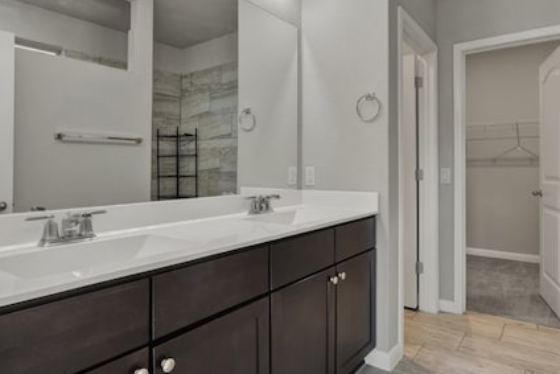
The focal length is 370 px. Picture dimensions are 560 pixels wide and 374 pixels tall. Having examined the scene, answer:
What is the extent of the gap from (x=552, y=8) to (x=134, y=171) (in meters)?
2.76

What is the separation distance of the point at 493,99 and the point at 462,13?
194 centimetres

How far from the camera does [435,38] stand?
2718 millimetres

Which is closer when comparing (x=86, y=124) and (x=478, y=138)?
(x=86, y=124)

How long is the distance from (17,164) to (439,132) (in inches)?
100

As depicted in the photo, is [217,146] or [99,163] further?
[217,146]

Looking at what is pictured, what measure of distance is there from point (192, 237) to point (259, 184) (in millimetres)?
721

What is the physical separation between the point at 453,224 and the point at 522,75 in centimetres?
247

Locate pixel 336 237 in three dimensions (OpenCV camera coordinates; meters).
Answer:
(0.28, 0.23, 1.76)

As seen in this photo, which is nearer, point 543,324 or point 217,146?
point 217,146

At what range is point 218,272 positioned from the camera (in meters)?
1.21

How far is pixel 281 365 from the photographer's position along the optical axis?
146 cm

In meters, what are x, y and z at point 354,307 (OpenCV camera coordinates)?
(0.39, 0.61, 1.91)

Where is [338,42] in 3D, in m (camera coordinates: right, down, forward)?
(0.36, -0.88, 2.18)

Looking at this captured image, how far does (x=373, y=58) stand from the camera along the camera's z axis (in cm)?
203

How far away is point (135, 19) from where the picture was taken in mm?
1566

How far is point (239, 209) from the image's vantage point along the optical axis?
6.70 ft

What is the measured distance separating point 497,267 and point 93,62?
4100 millimetres

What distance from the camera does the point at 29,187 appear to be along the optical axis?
1.33m

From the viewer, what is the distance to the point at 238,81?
2.02 m

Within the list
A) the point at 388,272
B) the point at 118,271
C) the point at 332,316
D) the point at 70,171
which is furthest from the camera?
the point at 388,272

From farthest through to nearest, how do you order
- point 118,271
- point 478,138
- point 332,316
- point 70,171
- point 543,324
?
point 478,138
point 543,324
point 332,316
point 70,171
point 118,271

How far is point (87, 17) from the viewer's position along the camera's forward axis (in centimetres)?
143
